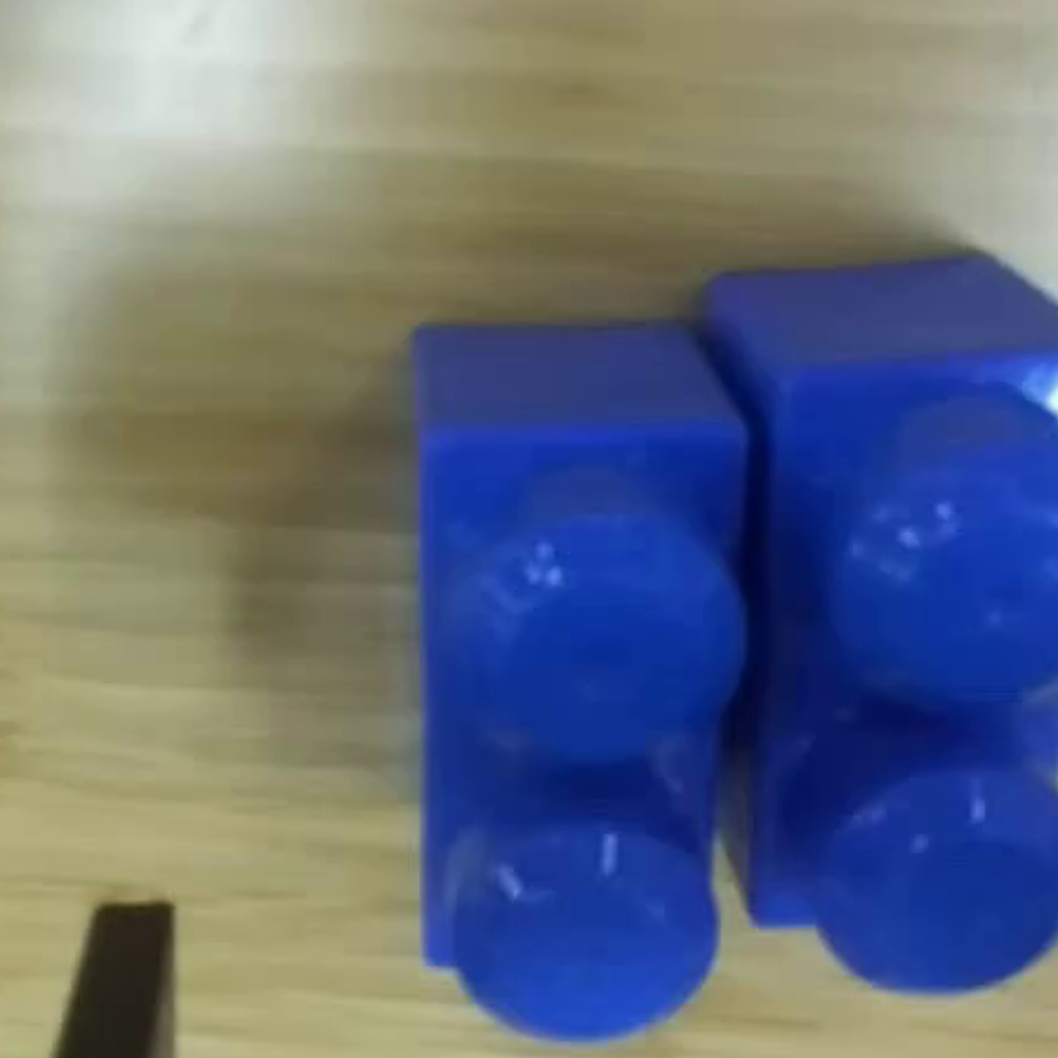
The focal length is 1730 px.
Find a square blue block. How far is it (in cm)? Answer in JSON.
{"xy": [580, 425], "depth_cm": 16.4}
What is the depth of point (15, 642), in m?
0.218
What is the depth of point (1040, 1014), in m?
0.244
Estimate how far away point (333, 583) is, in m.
0.213
